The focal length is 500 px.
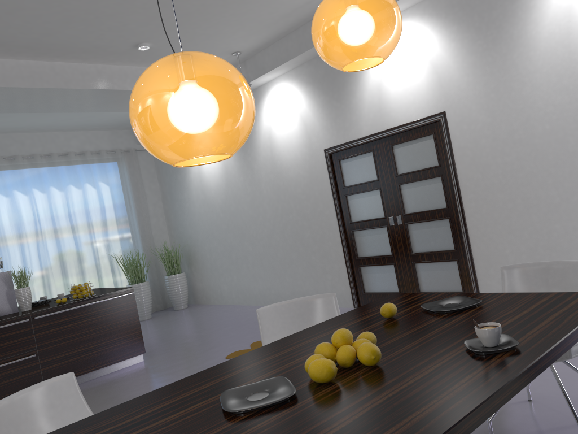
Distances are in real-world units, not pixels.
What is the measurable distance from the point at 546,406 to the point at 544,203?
7.27 feet

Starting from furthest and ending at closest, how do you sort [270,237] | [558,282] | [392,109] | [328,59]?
[270,237] > [392,109] > [558,282] > [328,59]

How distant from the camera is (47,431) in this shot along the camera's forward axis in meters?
2.14

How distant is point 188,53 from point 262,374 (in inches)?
43.8

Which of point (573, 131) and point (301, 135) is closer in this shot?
point (573, 131)

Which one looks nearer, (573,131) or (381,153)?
(573,131)

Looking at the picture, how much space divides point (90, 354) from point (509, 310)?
4.57 meters

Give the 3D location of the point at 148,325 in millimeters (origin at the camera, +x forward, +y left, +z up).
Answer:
(8107, 2281, -1751)

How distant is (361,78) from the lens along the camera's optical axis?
580 cm

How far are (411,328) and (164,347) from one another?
481 cm

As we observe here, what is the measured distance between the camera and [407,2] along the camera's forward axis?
5.04 m

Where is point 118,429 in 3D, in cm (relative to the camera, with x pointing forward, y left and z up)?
(152, 52, -65)

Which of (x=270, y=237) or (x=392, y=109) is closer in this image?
(x=392, y=109)

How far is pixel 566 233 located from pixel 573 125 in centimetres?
93

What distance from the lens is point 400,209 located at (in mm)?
5680

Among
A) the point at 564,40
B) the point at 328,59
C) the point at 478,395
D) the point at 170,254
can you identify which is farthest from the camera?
the point at 170,254

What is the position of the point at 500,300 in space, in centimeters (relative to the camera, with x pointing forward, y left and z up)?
(219, -93, -37)

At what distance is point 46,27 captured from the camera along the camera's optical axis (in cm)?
475

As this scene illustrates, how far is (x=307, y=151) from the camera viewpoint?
6623mm

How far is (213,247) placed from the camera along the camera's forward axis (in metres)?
8.69

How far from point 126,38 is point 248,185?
9.72ft

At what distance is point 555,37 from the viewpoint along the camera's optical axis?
13.9 feet

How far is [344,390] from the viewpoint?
1490 mm
